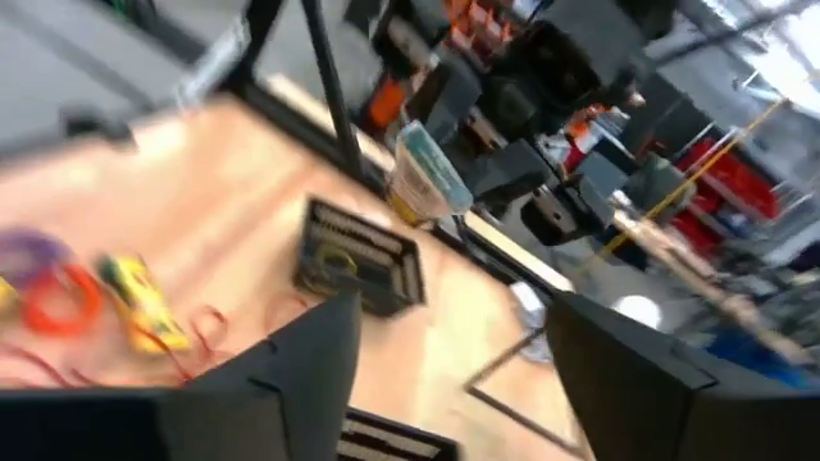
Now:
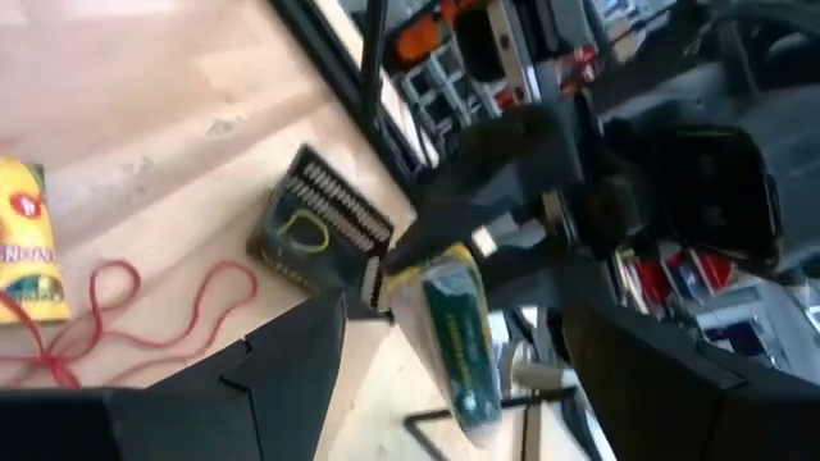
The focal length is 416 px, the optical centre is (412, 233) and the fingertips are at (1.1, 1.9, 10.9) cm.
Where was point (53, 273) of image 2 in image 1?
[171, 319]
